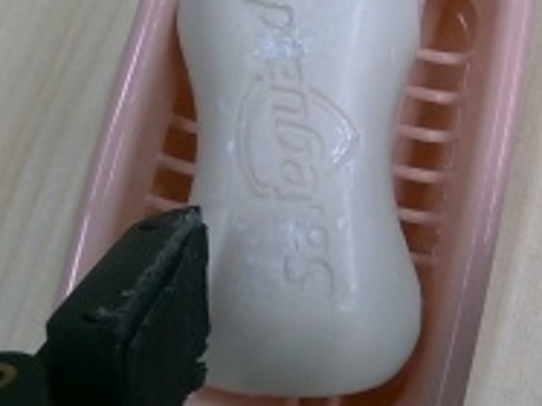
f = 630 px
Prompt: The pink slatted soap dish at [485, 140] is how far from the camera?
Response: 12.8 centimeters

